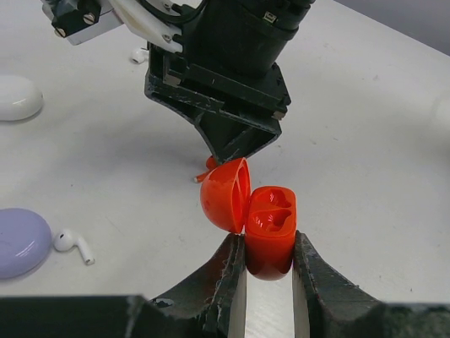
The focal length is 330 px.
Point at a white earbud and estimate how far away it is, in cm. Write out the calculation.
Location: (73, 243)
Edge pixels: (56, 236), (92, 254)
Apparent span = sqrt((92 - 56)^2 + (254 - 236)^2) = 40 px
Real span: about 2.8 cm
Distance = focal length * real span / apparent span = 330 * 2.8 / 40 = 23.1 cm
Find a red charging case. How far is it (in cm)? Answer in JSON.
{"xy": [271, 217], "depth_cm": 13.6}
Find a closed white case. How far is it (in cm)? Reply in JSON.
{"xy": [16, 95], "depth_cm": 28.8}
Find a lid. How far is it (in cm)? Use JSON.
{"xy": [225, 195], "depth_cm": 12.8}
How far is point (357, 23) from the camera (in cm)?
59.0
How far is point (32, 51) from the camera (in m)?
0.350
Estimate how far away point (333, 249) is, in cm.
29.2
